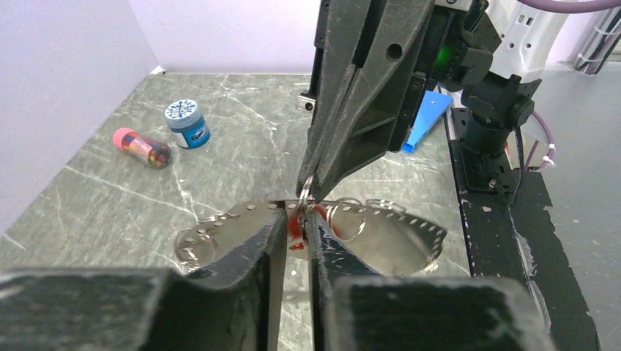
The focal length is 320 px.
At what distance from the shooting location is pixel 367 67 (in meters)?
0.15

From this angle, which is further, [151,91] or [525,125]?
[151,91]

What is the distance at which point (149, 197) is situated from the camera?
52.9 centimetres

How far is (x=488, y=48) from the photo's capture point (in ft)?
0.94

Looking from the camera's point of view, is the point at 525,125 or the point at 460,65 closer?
the point at 460,65

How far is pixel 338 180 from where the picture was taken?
0.17 m

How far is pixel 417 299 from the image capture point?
32mm

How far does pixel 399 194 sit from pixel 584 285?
24.2cm

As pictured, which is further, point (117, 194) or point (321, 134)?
point (117, 194)

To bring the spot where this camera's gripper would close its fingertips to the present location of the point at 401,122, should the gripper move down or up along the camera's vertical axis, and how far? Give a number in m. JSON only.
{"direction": "up", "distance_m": 0.051}

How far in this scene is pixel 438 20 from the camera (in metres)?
0.17

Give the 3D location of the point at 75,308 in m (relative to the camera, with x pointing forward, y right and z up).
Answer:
(0.032, -0.024, -0.013)

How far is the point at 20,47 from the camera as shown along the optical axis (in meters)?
0.52

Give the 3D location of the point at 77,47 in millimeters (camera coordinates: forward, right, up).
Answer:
(614, -455, 255)

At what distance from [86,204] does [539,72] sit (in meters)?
0.70

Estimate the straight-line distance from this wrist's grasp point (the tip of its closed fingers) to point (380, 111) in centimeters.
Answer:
8.1

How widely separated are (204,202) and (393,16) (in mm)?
432

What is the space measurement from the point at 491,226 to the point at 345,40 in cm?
38.7

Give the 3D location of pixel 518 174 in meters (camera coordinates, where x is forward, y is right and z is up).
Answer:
(0.482, 0.320, 0.005)

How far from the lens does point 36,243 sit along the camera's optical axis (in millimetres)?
486

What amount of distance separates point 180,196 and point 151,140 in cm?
12.2

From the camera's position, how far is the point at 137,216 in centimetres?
50.3

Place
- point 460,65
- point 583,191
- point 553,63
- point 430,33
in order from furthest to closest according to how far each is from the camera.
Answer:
point 553,63, point 583,191, point 460,65, point 430,33

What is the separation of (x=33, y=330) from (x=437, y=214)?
0.48 meters

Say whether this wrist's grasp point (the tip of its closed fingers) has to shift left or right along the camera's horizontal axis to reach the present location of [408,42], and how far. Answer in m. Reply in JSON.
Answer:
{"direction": "right", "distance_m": 0.054}

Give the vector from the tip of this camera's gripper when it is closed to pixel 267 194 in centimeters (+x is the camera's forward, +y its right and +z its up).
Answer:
(36.1, -6.2, -1.1)

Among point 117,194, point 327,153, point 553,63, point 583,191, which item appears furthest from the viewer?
point 553,63
